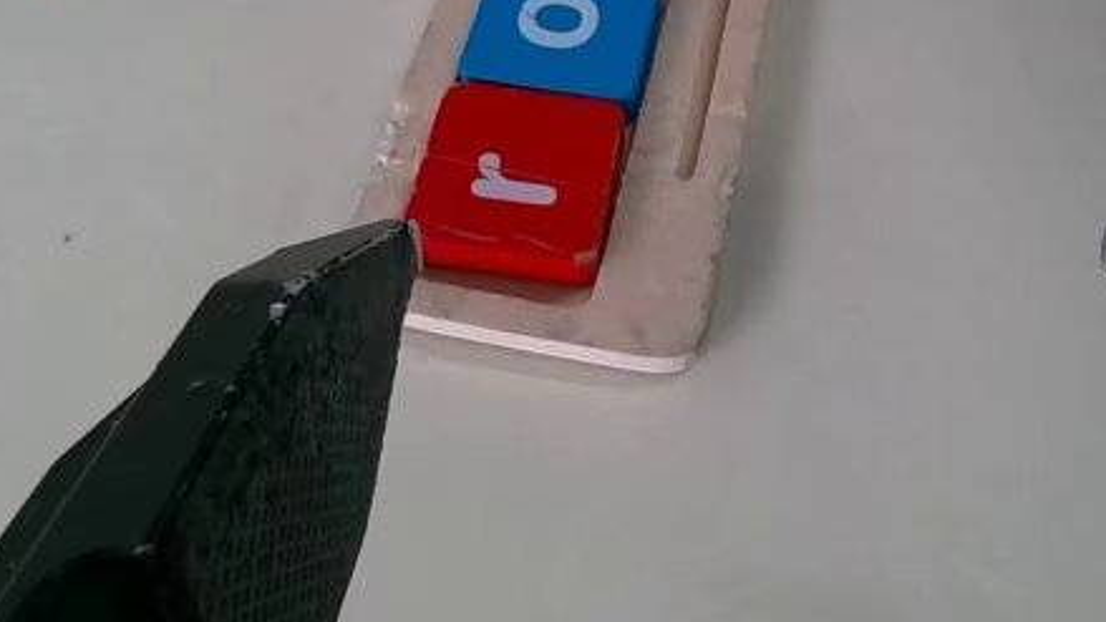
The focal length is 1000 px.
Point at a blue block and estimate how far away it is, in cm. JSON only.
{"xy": [565, 21], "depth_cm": 17.4}
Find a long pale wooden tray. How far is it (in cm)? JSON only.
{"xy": [646, 316], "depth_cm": 15.3}
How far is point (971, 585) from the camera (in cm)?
13.9
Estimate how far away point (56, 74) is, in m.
0.177
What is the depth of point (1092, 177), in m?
0.173
